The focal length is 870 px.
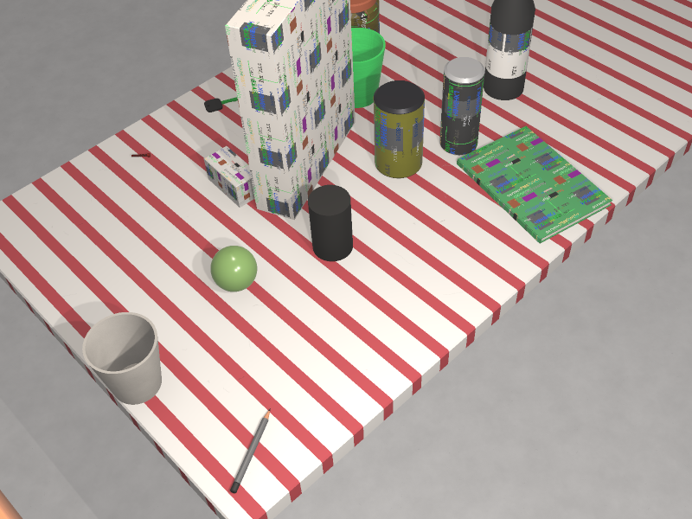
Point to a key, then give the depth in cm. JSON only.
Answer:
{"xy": [216, 104], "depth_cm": 130.5}

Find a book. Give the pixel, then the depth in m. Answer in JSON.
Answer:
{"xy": [534, 183], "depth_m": 1.163}

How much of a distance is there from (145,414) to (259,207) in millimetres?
326

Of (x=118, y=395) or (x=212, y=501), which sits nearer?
(x=212, y=501)

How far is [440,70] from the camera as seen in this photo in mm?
1340

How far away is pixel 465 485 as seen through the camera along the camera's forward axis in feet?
5.707

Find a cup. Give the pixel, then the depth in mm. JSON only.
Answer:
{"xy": [124, 351], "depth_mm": 993}

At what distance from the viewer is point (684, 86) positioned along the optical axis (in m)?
1.293

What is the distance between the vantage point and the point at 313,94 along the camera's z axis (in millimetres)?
1088

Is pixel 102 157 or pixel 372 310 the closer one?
pixel 372 310

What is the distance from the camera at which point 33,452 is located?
71.88 inches

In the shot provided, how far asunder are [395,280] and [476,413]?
85.0cm

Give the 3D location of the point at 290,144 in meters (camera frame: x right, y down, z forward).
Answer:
(-0.068, -0.141, 1.062)

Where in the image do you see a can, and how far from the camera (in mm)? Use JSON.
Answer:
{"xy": [399, 128], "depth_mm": 1118}

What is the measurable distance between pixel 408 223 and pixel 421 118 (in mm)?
136

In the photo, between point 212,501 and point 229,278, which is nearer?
point 212,501

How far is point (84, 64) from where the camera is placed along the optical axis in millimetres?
2679

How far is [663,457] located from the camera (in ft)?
5.780

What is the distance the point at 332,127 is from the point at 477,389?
886mm

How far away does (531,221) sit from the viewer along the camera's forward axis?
1120 millimetres

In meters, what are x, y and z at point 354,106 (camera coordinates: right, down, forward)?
(0.012, -0.218, 1.246)
